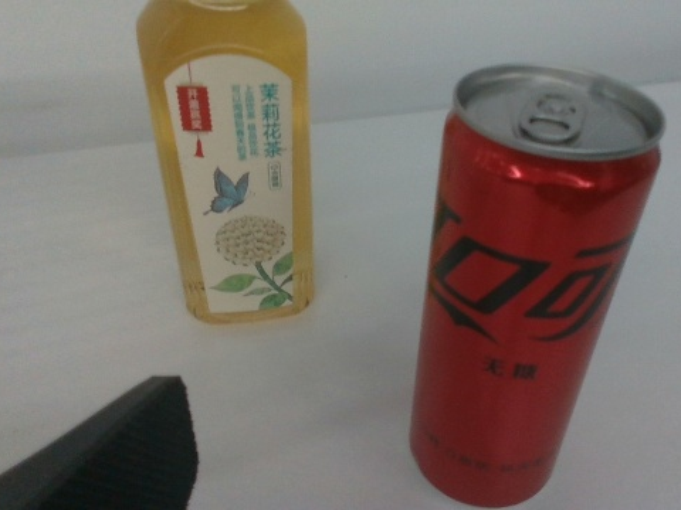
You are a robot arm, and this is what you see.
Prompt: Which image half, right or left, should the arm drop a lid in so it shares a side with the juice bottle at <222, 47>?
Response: left

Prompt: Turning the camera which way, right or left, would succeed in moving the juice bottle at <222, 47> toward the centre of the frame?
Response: left

